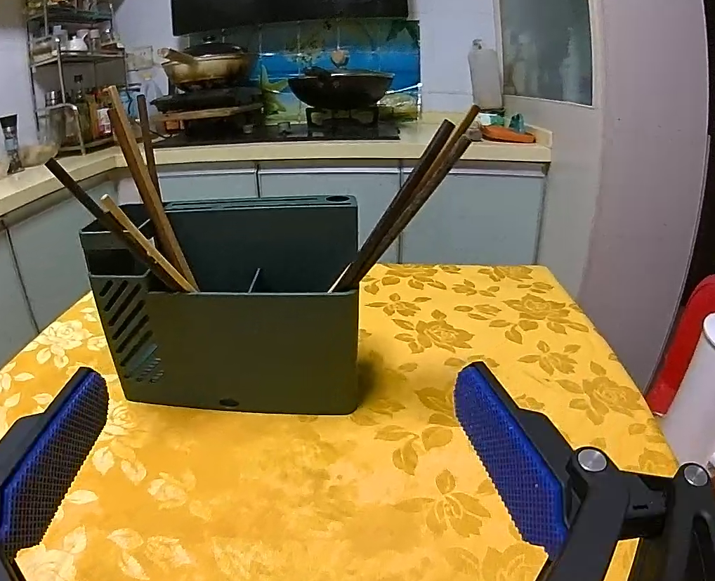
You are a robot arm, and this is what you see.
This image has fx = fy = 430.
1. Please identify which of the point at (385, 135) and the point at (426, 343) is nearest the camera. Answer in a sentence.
The closer one is the point at (426, 343).
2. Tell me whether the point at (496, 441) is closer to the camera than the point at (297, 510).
Yes
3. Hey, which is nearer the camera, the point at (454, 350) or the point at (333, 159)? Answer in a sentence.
The point at (454, 350) is nearer.
